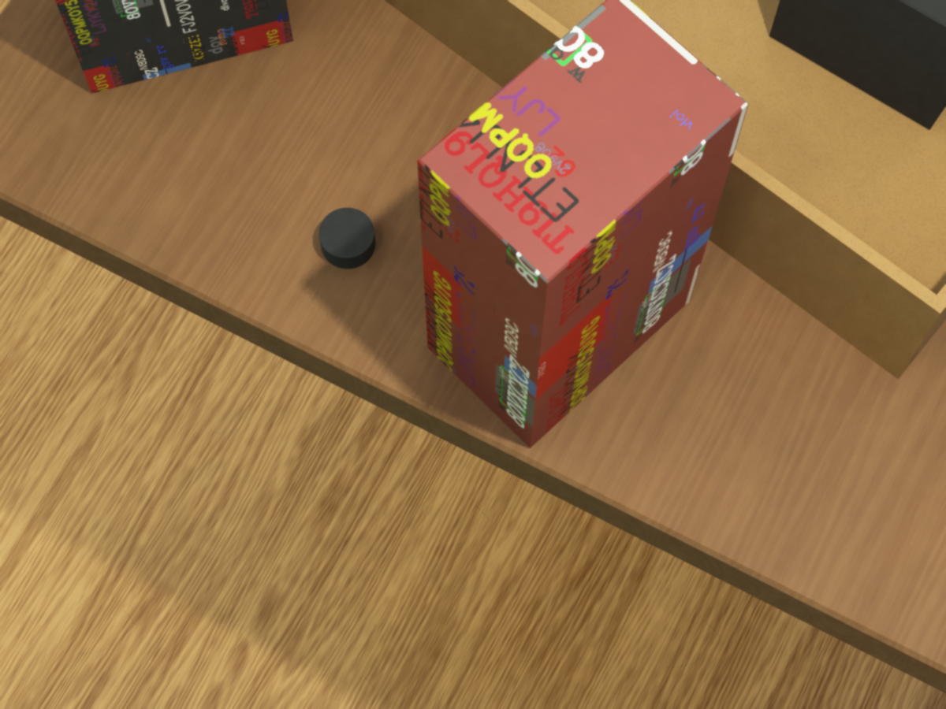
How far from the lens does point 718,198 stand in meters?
0.699

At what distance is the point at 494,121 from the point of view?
2.058 feet

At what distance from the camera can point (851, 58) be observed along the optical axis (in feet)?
2.674

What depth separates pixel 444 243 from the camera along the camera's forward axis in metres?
0.664

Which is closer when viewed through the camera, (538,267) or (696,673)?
(538,267)

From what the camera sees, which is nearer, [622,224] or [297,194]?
[622,224]

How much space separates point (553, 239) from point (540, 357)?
0.237 ft

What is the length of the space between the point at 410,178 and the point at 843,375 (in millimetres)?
209

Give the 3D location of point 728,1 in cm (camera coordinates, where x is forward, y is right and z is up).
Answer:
(84.8, 11.8, 16.4)

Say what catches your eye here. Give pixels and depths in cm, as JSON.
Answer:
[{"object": "cap", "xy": [347, 238], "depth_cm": 79.4}]

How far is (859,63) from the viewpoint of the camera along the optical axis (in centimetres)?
81.4

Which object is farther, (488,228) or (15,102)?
(15,102)

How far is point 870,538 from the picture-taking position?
0.760 metres

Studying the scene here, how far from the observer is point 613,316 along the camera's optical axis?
2.333 ft

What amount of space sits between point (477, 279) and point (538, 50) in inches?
6.19

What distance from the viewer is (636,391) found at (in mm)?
782

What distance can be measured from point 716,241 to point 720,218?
22 mm

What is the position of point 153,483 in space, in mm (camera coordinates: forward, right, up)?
(1562, -273, -110)
